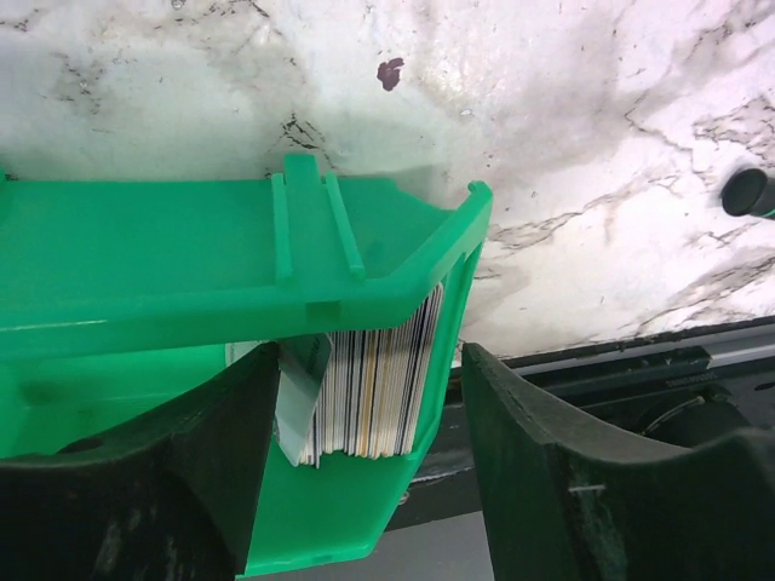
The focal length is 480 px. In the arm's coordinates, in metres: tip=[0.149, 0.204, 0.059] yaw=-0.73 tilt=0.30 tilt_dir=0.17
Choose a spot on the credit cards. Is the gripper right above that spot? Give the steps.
Credit cards: pixel (375, 387)
Where the gripper would land: (372, 355)
Error right in the picture ≈ 0.001 m
Error up in the picture ≈ -0.015 m
Picture right, in the arm's axes = (cos(yaw), sin(yaw)) = (cos(-0.73), sin(-0.73)) = (0.745, -0.667)
Picture up, in the arm's axes = (-sin(yaw), cos(yaw)) = (0.667, 0.745)
Move = error right * picture right + error up * picture up = 0.001 * (0.745, -0.667) + (-0.015) * (0.667, 0.745) = (-0.009, -0.012) m
Target = tip + move = (0.149, 0.204) + (-0.009, -0.012) = (0.140, 0.192) m
Distance to move = sqrt((-0.009)^2 + (-0.012)^2) = 0.015 m
Lined up (within 0.02 m)? 0.015 < 0.02, so yes
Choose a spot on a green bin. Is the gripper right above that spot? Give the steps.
Green bin: pixel (182, 266)
Where the gripper would land: (372, 355)
Error right in the picture ≈ -0.042 m
Error up in the picture ≈ 0.048 m
Picture right, in the arm's axes = (cos(yaw), sin(yaw)) = (cos(-0.73), sin(-0.73)) = (0.745, -0.667)
Picture up, in the arm's axes = (-sin(yaw), cos(yaw)) = (0.667, 0.745)
Move = error right * picture right + error up * picture up = -0.042 * (0.745, -0.667) + 0.048 * (0.667, 0.745) = (0.001, 0.064) m
Target = tip + move = (0.149, 0.204) + (0.001, 0.064) = (0.150, 0.268) m
Distance to move = sqrt(0.001^2 + 0.064^2) = 0.064 m
Lined up (within 0.02 m)? 0.064 >= 0.02, so no
